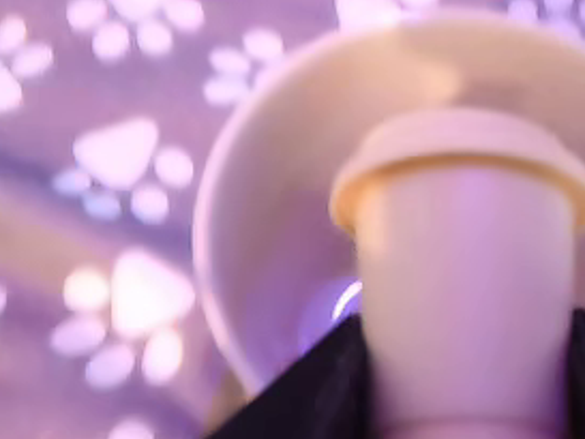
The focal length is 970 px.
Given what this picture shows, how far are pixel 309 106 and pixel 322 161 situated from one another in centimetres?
1.3

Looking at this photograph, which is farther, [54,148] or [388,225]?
[54,148]

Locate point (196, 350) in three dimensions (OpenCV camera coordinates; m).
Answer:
(-0.021, 0.029, 0.223)

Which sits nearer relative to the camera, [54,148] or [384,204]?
[384,204]

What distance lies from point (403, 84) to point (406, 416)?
0.267 ft

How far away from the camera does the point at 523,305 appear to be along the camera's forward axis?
113 millimetres

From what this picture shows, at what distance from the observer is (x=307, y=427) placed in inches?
4.04

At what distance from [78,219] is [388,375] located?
137mm

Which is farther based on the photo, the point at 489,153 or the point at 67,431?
the point at 67,431

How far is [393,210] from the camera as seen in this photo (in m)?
0.118

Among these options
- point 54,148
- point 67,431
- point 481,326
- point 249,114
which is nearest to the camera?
point 481,326

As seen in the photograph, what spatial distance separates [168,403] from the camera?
0.718ft

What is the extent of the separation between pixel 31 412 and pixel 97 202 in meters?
0.050

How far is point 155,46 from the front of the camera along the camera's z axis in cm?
26.5

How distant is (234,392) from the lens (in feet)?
0.717

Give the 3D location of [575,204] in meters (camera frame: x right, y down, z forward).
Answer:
(0.036, -0.002, 0.122)

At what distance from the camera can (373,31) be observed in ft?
0.564

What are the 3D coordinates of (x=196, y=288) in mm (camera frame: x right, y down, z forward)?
(-21, 15, 227)

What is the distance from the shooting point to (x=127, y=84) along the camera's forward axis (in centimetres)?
26.0

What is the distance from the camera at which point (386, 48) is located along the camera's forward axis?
0.571 feet

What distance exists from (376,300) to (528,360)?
20 mm

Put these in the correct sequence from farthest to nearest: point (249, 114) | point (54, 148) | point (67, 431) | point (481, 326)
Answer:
point (54, 148) → point (67, 431) → point (249, 114) → point (481, 326)

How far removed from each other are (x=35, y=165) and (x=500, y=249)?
0.163 meters
